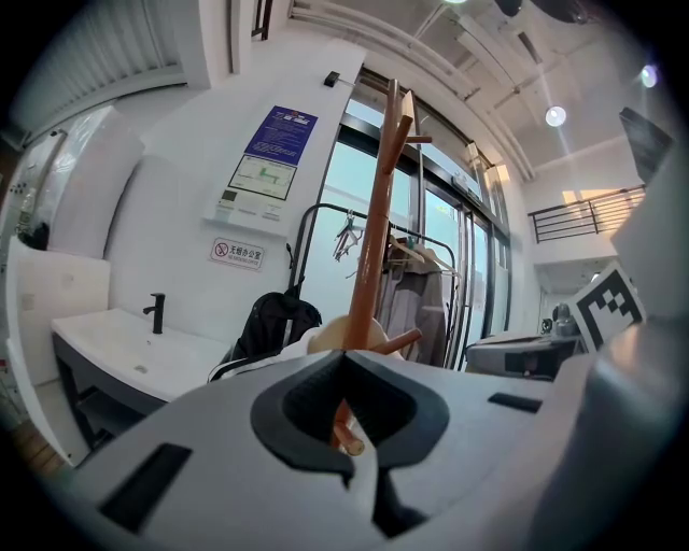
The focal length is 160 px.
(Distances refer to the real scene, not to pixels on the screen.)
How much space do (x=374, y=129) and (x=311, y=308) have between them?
5.710ft

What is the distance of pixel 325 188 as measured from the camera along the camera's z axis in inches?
47.81

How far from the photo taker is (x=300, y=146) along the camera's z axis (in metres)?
0.768

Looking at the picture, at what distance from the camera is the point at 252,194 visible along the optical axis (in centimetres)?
66.9

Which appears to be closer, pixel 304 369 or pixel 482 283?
pixel 304 369

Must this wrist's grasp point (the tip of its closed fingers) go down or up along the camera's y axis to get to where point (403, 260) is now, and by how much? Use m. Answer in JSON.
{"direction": "up", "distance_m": 0.111}

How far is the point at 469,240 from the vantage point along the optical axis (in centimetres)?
181.7

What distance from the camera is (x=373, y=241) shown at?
0.649 ft

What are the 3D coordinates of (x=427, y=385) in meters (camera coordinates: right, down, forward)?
(0.038, 0.052, 0.061)

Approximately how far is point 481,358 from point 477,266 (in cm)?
221.2

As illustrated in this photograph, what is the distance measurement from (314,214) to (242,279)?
60.3cm

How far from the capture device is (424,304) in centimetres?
71.6

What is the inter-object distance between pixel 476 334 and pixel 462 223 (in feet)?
5.030

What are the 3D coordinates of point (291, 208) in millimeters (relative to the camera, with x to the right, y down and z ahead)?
(-257, -310, 735)

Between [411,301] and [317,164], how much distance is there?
35.78 inches

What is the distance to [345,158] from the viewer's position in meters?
1.316

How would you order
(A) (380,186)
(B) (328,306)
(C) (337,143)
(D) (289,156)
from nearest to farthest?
(A) (380,186) → (D) (289,156) → (B) (328,306) → (C) (337,143)

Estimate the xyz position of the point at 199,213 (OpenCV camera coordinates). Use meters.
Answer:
(-0.695, -0.282, 0.602)

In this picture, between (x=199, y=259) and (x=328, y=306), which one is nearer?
(x=199, y=259)

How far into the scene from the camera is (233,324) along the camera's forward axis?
642 millimetres

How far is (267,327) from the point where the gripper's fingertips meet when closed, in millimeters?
544

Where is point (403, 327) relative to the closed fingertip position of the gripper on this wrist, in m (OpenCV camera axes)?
(0.298, 0.236, 0.682)

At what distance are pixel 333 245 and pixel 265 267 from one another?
0.547m

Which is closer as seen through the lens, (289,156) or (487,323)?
(289,156)

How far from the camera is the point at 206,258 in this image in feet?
2.025

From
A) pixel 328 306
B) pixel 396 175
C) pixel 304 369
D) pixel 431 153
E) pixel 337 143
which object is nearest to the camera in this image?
pixel 304 369

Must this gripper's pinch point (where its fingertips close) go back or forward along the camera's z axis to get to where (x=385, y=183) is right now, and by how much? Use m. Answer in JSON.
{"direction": "forward", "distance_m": 0.095}
